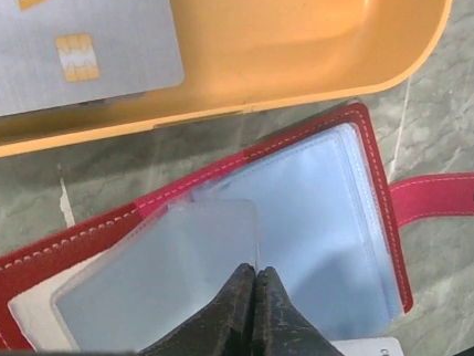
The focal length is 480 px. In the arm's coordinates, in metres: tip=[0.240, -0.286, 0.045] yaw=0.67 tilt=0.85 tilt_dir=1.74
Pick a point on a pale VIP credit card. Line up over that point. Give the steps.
Pale VIP credit card: pixel (52, 19)
Where the gripper would land: (223, 254)
Gap right in the picture ≈ -0.054 m
Gap up in the picture ≈ 0.070 m
Picture right, in the arm's axes = (cos(yaw), sin(yaw)) = (cos(0.67), sin(0.67)) = (0.784, 0.621)
Picture up, in the arm's axes = (-sin(yaw), cos(yaw)) = (-0.621, 0.784)
Move = gap right × picture right + gap up × picture up = -0.054 × (0.784, 0.621) + 0.070 × (-0.621, 0.784) = (-0.086, 0.021) m
Goal = tip + move = (0.240, -0.286) + (-0.086, 0.021) = (0.154, -0.265) m
Distance to move = √((-0.086)² + 0.021²) = 0.089 m
Lined up before moving (within 0.02 m)? 0.089 ≥ 0.02, so no
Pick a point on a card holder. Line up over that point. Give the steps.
Card holder: pixel (332, 212)
Where the gripper would land: (223, 254)
Gap right in the picture ≈ 0.046 m
Gap up in the picture ≈ 0.012 m
Picture right, in the arm's axes = (cos(yaw), sin(yaw)) = (cos(0.67), sin(0.67)) = (0.784, 0.621)
Picture up, in the arm's axes = (-sin(yaw), cos(yaw)) = (-0.621, 0.784)
Move = gap right × picture right + gap up × picture up = 0.046 × (0.784, 0.621) + 0.012 × (-0.621, 0.784) = (0.029, 0.038) m
Goal = tip + move = (0.240, -0.286) + (0.029, 0.038) = (0.269, -0.248) m
Distance to move = √(0.029² + 0.038²) = 0.048 m
Lined up before moving (within 0.02 m)? 0.048 ≥ 0.02, so no
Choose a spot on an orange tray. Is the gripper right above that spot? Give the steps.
Orange tray: pixel (308, 27)
Where the gripper would land: (223, 254)
Gap right in the picture ≈ 0.036 m
Gap up in the picture ≈ 0.082 m
Picture right, in the arm's axes = (cos(yaw), sin(yaw)) = (cos(0.67), sin(0.67)) = (0.784, 0.621)
Picture up, in the arm's axes = (-sin(yaw), cos(yaw)) = (-0.621, 0.784)
Move = gap right × picture right + gap up × picture up = 0.036 × (0.784, 0.621) + 0.082 × (-0.621, 0.784) = (-0.023, 0.087) m
Goal = tip + move = (0.240, -0.286) + (-0.023, 0.087) = (0.217, -0.199) m
Distance to move = √((-0.023)² + 0.087²) = 0.090 m
Lined up (within 0.02 m)? 0.090 ≥ 0.02, so no
